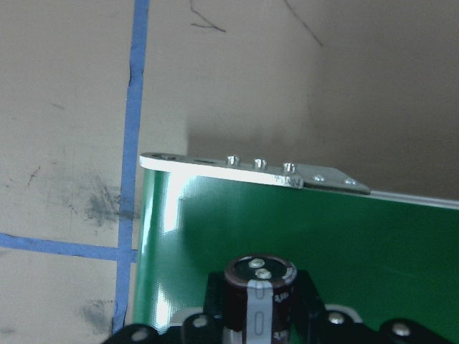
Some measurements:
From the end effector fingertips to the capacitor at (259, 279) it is 3 centimeters.
